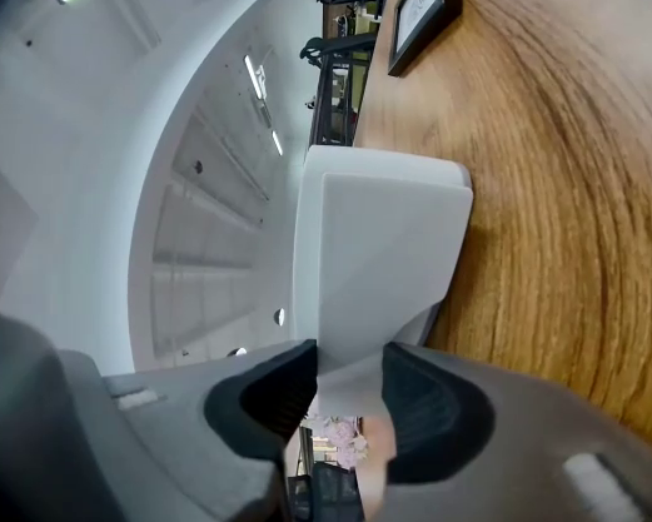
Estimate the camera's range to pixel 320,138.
105.7 cm

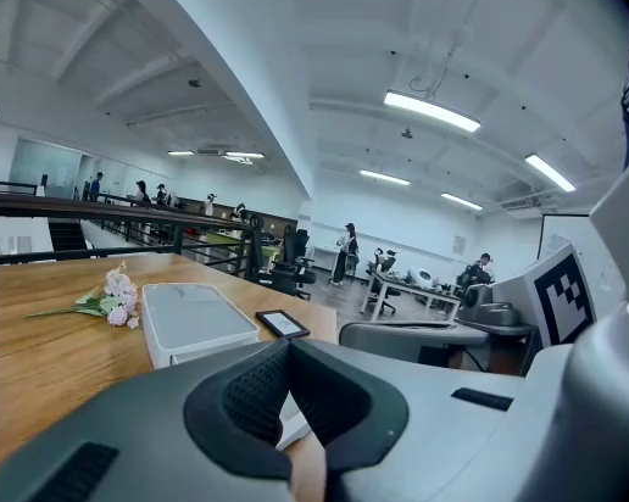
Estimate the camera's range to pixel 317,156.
492.3 cm

